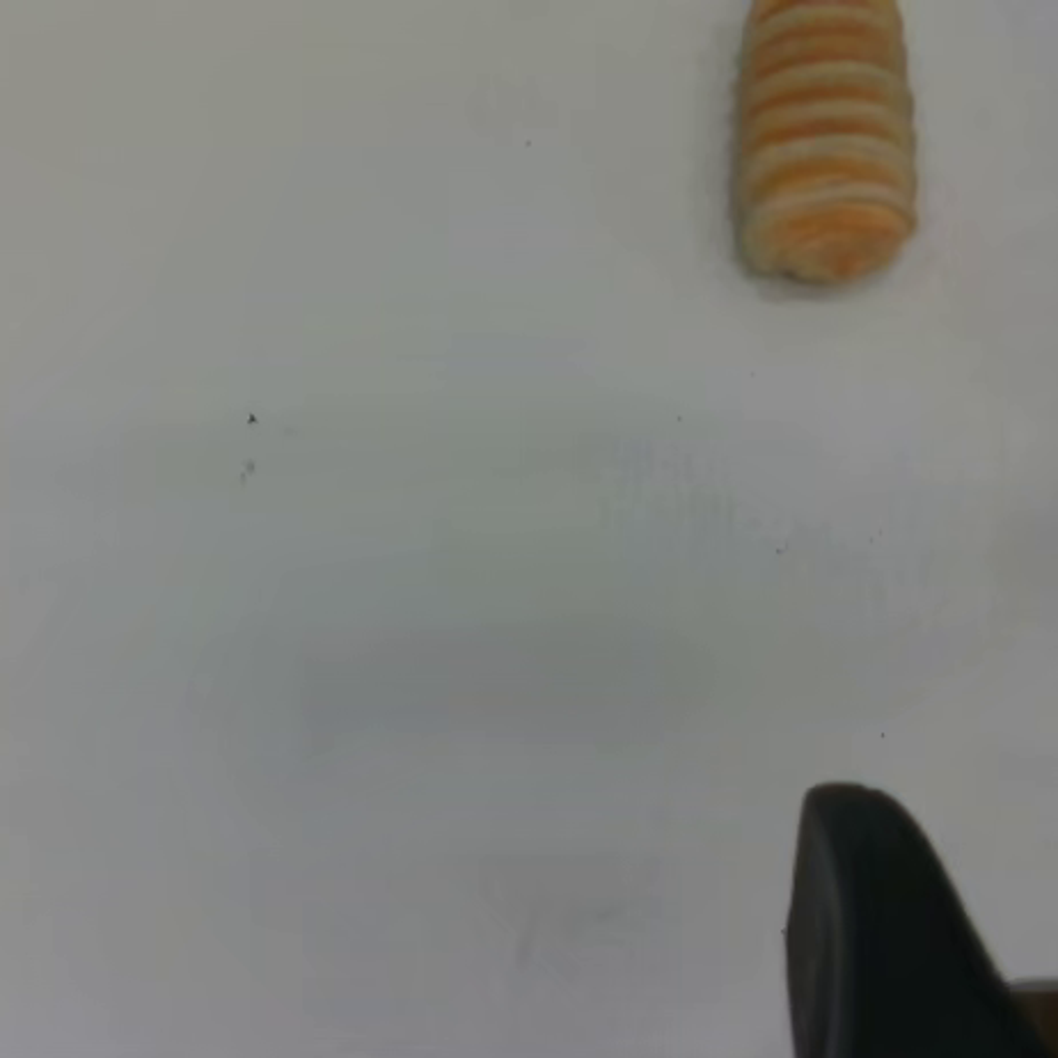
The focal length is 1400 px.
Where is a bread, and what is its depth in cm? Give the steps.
Position in the image: (825, 140)
Edges: (733, 143), (914, 143)
Apparent size = 914 - 733 = 181 px
Actual size ≈ 6.5 cm
Distance from the camera = focal length * actual size / apparent size = 1400 * 6.5 / 181 = 50.3 cm
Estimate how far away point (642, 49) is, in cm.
58.4
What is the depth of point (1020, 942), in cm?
41.8
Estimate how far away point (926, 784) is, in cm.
44.0
